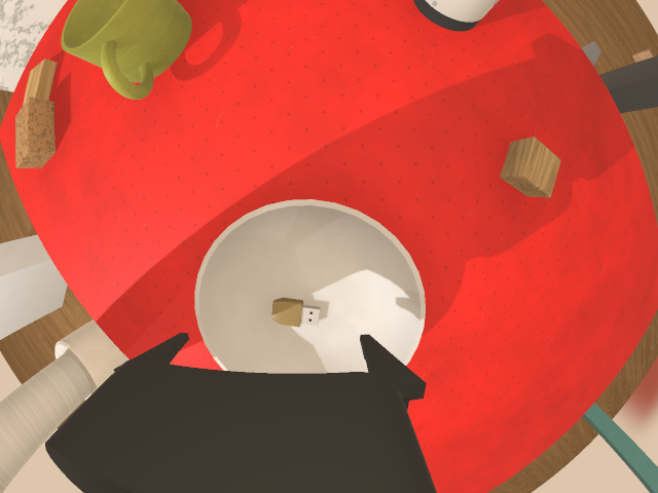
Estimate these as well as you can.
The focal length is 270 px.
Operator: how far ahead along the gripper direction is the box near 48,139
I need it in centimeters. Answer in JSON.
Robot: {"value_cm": 4.2}
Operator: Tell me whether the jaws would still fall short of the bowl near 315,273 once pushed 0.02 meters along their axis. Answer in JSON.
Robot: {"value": true}
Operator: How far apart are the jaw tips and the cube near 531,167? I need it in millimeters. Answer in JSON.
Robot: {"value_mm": 193}
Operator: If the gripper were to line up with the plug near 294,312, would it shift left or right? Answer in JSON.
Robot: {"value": "right"}
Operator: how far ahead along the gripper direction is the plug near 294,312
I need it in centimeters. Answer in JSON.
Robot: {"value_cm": 3.2}
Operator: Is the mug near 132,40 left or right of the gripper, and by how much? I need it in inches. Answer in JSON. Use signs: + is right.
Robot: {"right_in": -3.6}
